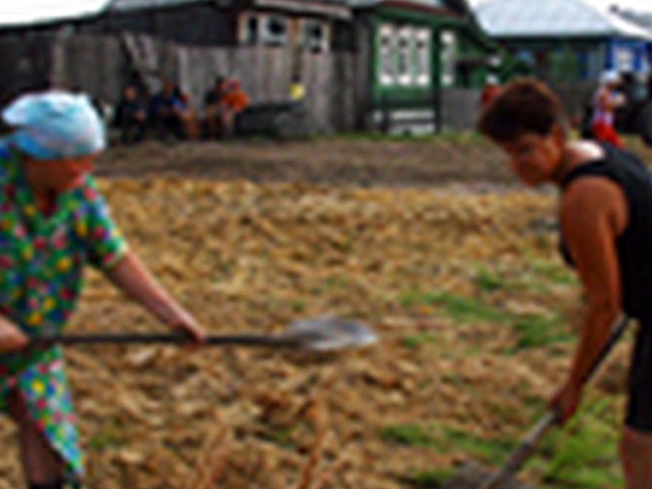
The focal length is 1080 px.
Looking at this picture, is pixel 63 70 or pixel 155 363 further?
pixel 63 70

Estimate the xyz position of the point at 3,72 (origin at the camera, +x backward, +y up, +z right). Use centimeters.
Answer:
(-1769, 277, -518)

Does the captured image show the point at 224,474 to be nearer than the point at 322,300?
Yes

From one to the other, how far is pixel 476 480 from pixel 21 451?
1.30 metres

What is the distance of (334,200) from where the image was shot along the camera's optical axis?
1034cm

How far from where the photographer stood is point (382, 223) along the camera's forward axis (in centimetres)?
916

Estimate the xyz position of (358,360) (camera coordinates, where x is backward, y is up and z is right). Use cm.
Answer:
(-514, -56, 16)

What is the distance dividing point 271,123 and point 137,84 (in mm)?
2903

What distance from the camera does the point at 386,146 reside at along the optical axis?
65.3ft

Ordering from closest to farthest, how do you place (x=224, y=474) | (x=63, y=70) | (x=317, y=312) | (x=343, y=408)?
1. (x=224, y=474)
2. (x=343, y=408)
3. (x=317, y=312)
4. (x=63, y=70)

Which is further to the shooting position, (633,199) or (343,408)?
(343,408)

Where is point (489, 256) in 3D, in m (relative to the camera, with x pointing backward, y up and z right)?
(-7.98, -0.09, 1.22)

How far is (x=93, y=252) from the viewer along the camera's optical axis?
304 centimetres

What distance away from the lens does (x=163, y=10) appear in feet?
77.9

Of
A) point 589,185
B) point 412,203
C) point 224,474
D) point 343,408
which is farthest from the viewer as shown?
point 412,203

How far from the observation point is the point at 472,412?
4503 mm

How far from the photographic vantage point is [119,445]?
161 inches

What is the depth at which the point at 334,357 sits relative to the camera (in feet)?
17.0

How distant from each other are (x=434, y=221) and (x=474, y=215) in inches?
15.7

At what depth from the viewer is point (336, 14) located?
24.7 m

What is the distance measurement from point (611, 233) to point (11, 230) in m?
1.53

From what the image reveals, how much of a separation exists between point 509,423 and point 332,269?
10.5 feet

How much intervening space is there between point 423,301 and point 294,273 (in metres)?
1.21
